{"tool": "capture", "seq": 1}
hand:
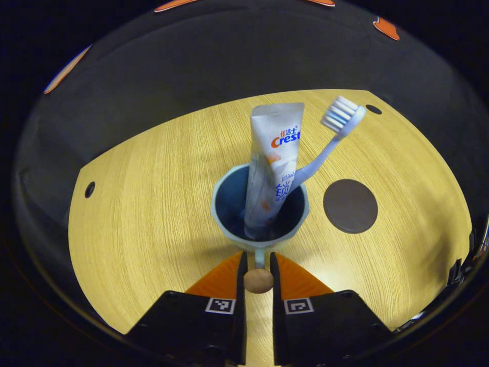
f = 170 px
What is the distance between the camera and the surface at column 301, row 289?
around 73 millimetres
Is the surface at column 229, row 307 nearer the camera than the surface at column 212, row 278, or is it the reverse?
the surface at column 229, row 307
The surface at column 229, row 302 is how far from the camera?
around 60 millimetres
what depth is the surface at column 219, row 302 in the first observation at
around 60 millimetres
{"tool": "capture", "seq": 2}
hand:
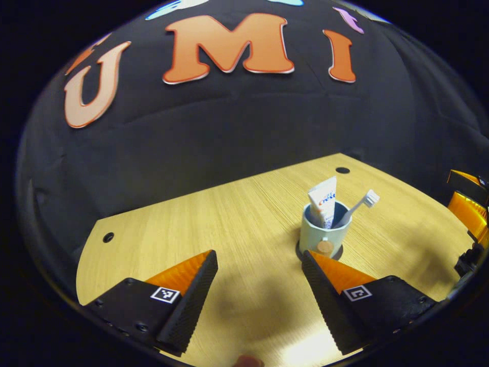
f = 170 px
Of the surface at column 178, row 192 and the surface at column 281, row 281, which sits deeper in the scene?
the surface at column 178, row 192
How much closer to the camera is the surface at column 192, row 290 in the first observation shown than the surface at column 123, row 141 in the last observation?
213 millimetres
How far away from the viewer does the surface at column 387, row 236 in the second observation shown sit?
around 194 millimetres
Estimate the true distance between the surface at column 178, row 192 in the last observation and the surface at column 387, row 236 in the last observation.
around 493 millimetres
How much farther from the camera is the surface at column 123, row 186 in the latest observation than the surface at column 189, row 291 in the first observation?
270 millimetres
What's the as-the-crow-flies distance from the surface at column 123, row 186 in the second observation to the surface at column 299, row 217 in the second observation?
around 433 millimetres
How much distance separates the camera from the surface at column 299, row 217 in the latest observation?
around 299 millimetres
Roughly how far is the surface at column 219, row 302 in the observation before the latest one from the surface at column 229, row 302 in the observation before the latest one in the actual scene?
around 5 millimetres
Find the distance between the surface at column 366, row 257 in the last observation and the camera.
around 177 millimetres
